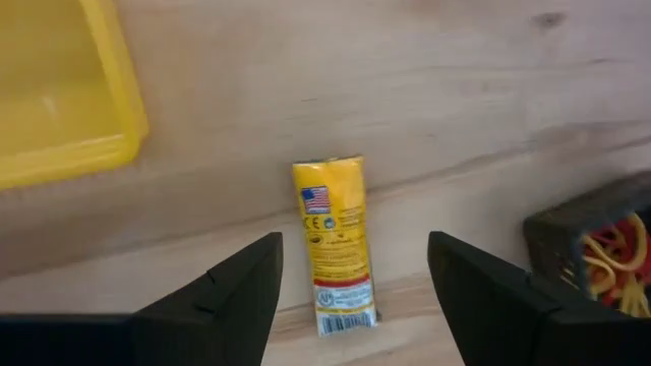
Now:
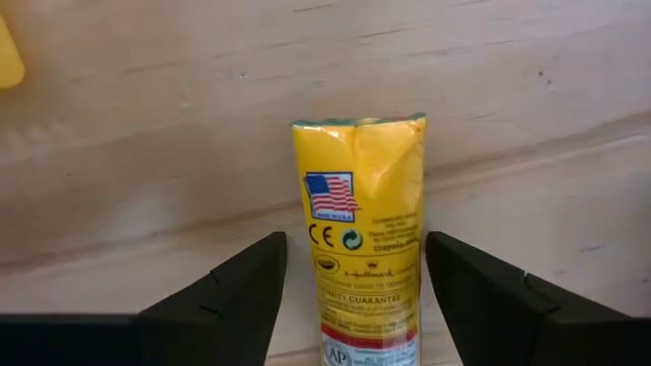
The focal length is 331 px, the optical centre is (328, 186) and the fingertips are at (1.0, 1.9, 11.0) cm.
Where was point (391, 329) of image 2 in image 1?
[354, 274]
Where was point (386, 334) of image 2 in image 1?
[352, 277]
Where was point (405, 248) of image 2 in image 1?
[358, 225]
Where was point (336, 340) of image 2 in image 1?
[323, 286]
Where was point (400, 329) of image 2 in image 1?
[359, 274]
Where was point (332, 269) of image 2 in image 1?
[318, 242]
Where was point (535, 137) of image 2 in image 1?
[425, 170]
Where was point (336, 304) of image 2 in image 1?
[322, 263]
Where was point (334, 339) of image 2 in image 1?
[322, 286]
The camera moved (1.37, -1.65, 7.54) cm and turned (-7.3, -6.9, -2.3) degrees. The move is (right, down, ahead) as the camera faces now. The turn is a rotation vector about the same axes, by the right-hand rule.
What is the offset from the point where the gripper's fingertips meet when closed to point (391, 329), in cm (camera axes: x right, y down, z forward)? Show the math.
Match in image 1: (354, 274)
Lens distortion: small
Corrected for the turn = (354, 274) rotated by (7.3, 6.9, 2.3) degrees = (391, 233)
Disparity in y = 233 - 329 = -96 px
Pixels from centre = 233 - 186 = 47 px
Depth = (focal length × move down - pixels from centre × move ahead) / disparity = (331 × (-1.65) - 47 × 7.54) / (-96) = (-546.15 - 354.38) / (-96) = -900.53 / (-96) = 9.4 cm
Right of the camera = (x - centre x) × depth / focal length = (391 - 328) × 9.4 / 331 = 1.8 cm
Down from the camera = (y - centre y) × depth / focal length = (329 - 186) × 9.4 / 331 = 4.1 cm
Offset = (right, down, depth) - fingertips = (1.8, 4.1, 9.4) - (1.0, 1.9, 11.0) = (0.8, 2.2, -1.6) cm
Would closing now pinch that exact spot? maybe
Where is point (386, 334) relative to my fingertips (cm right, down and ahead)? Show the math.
Match in image 1: (352, 277)
Lens distortion: small
Corrected for the turn = (352, 277) rotated by (7.3, 6.9, 2.3) degrees = (389, 236)
Disparity in y = 236 - 334 = -98 px
Pixels from centre = 236 - 186 = 50 px
Depth = (focal length × move down - pixels from centre × move ahead) / disparity = (331 × (-1.65) - 50 × 7.54) / (-98) = (-546.15 - 377) / (-98) = -923.15 / (-98) = 9.4 cm
Right of the camera = (x - centre x) × depth / focal length = (386 - 328) × 9.4 / 331 = 1.6 cm
Down from the camera = (y - centre y) × depth / focal length = (334 - 186) × 9.4 / 331 = 4.2 cm
Offset = (right, down, depth) - fingertips = (1.6, 4.2, 9.4) - (1.0, 1.9, 11.0) = (0.6, 2.3, -1.6) cm
Would closing now pinch that exact spot? maybe
